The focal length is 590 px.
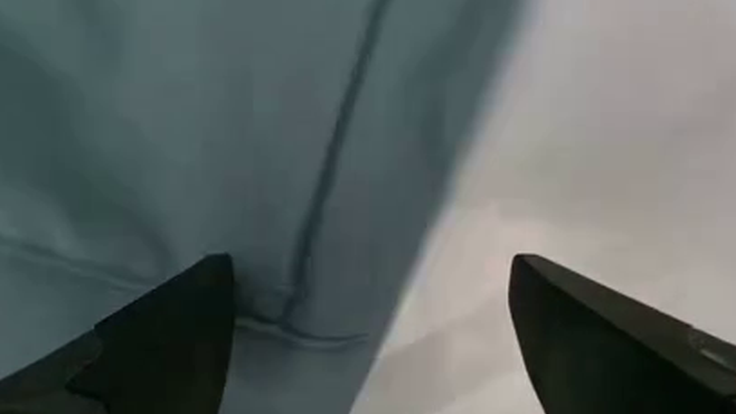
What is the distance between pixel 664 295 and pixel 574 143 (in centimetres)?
4.0

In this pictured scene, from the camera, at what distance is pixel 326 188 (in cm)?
12.5

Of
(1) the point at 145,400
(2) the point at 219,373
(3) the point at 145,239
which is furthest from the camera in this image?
(3) the point at 145,239

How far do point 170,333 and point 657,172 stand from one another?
3.94 inches

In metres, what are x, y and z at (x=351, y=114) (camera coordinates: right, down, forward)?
(-0.004, -0.019, 0.119)

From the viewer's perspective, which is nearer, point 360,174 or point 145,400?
point 145,400

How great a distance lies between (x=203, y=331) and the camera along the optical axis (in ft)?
0.28

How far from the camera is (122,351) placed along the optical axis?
67 mm

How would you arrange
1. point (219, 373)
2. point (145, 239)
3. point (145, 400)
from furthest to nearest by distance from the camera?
point (145, 239) > point (219, 373) > point (145, 400)

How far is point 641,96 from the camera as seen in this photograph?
119 millimetres

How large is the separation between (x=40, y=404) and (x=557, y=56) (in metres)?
0.10

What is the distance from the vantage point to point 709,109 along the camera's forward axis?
0.12m

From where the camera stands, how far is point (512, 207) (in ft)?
0.43

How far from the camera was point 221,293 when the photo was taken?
96 millimetres

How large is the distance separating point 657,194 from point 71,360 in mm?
113

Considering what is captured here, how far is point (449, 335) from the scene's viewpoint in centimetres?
14.4

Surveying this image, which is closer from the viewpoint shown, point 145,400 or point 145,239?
point 145,400

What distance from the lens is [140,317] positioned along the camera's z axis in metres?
0.08

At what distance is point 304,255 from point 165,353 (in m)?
0.06

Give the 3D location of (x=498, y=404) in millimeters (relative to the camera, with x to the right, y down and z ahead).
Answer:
(32, 48, 149)

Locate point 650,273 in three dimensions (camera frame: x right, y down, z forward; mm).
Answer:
(60, 14, 132)

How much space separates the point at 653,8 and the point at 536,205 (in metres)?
0.04

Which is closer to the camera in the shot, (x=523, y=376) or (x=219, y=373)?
(x=219, y=373)
